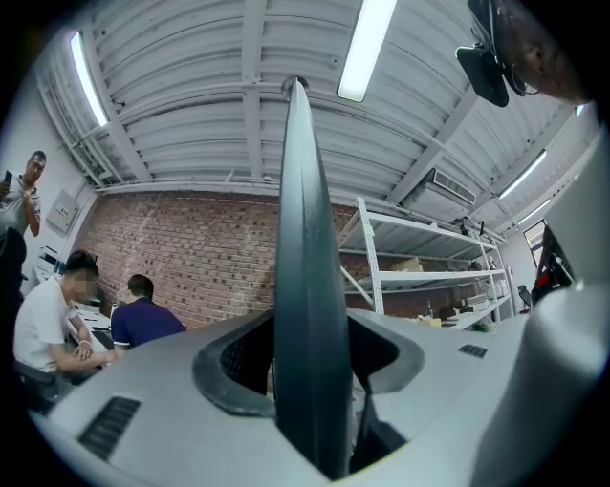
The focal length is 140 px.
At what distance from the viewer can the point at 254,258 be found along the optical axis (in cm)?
136.0

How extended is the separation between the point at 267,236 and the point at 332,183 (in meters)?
1.226

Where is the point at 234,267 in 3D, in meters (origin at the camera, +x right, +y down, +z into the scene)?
(-0.670, 0.235, 1.289)

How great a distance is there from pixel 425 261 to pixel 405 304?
762mm

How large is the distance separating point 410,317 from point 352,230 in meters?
1.244

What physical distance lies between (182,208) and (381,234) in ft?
7.388

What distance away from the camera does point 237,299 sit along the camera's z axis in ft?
3.851

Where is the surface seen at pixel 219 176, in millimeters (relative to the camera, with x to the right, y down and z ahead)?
(-1197, -941, 1732)

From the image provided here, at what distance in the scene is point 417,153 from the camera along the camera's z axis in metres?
1.364

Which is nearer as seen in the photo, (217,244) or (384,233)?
(384,233)

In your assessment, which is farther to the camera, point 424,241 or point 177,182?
point 177,182

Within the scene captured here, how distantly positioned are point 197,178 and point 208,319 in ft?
5.706

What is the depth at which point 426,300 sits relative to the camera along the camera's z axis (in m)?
1.419

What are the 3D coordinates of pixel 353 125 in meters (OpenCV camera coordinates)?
(0.511, -1.250, 1.224)

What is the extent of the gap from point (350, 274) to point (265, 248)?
909mm

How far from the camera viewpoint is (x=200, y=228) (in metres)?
1.391

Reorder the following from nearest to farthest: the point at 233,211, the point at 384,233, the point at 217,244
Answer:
the point at 384,233 < the point at 217,244 < the point at 233,211

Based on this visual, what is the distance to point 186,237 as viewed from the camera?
1323 mm

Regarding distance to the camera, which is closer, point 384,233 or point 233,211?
point 384,233

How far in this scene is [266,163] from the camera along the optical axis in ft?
5.580

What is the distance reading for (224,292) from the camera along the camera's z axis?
117.5 centimetres

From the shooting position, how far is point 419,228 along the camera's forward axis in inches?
39.72

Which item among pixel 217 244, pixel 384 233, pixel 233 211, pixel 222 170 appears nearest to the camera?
pixel 384 233
